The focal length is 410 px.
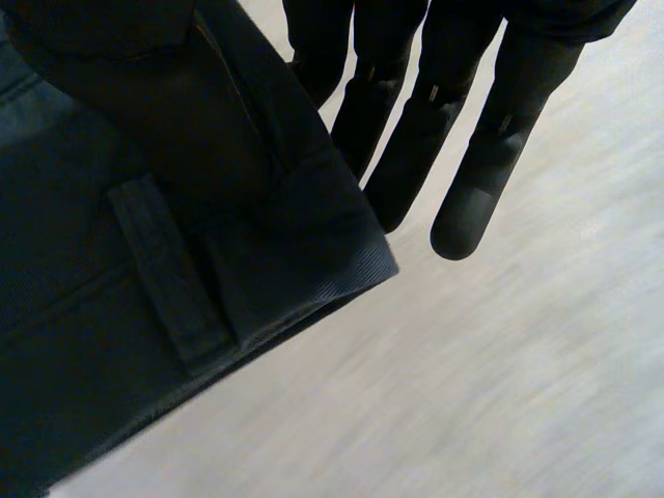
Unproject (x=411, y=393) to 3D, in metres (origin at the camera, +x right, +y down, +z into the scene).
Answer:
(0.102, 0.182, 0.502)

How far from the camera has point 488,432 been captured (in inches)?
19.62

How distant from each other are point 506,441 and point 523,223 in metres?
0.275

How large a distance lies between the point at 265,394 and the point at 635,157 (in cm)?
58.5

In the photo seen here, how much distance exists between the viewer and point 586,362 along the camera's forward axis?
515mm

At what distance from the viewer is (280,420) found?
490 mm

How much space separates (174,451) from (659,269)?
65.7cm

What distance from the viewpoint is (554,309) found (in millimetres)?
523

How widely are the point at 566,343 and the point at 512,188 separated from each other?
0.212 metres

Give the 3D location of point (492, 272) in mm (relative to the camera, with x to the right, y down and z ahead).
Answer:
(212, 35, 527)

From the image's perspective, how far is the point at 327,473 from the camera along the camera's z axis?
484 mm

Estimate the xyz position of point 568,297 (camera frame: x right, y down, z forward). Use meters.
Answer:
(0.311, 0.067, 0.526)

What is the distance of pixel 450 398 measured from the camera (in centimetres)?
50.2

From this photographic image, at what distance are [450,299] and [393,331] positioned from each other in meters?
0.084

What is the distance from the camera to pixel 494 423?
1.640 feet

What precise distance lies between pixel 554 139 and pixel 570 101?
6.1 cm

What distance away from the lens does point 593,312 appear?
525 millimetres

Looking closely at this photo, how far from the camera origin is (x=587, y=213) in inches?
21.35
